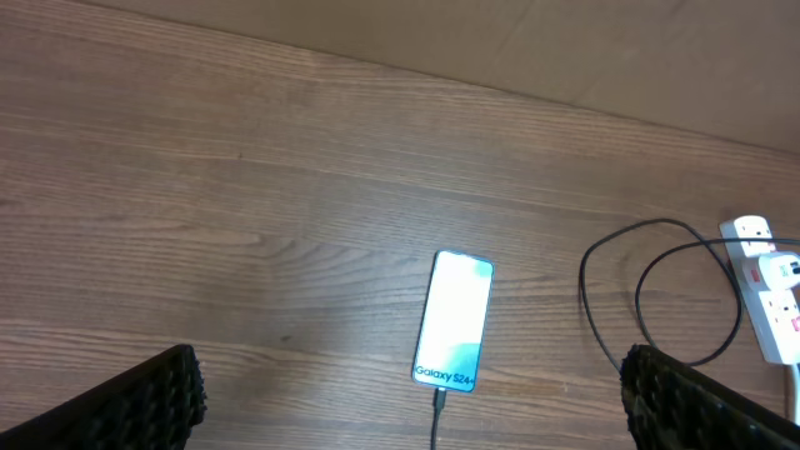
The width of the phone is 7.4 cm.
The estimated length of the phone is 15.7 cm.
